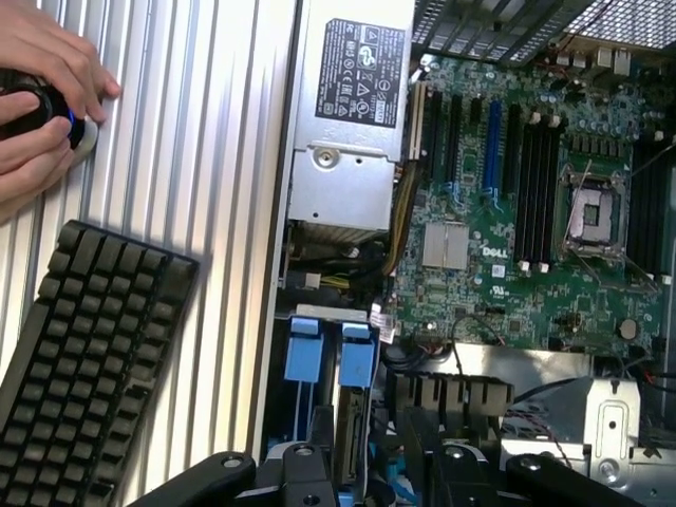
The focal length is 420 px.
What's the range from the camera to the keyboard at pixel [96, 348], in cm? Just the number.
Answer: 35.9
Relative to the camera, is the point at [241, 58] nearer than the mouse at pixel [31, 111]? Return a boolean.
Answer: false
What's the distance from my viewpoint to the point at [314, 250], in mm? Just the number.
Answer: 396
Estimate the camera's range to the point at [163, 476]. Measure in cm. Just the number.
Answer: 39.7
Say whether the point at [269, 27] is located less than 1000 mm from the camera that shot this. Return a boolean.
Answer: true
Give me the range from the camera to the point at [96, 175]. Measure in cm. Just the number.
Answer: 39.8
